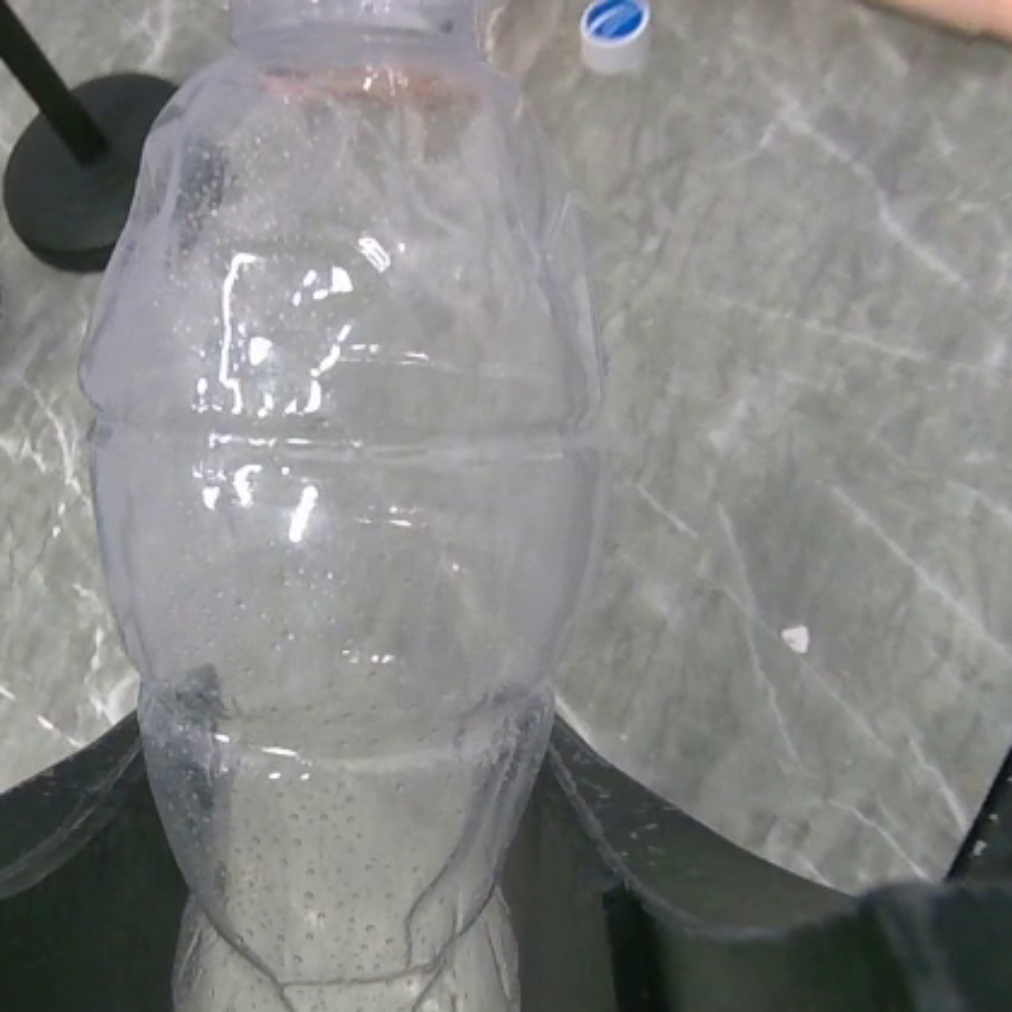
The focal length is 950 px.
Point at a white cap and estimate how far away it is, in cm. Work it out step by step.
Pixel: (615, 34)
Edges: (581, 37), (649, 37)
Apparent size = 649 - 581 = 68 px
Real size ≈ 2.9 cm
Depth = focal length · real size / apparent size = 950 · 2.9 / 68 = 40.5 cm
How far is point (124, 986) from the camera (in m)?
0.093
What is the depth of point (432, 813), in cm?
8.7
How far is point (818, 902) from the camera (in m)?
0.069
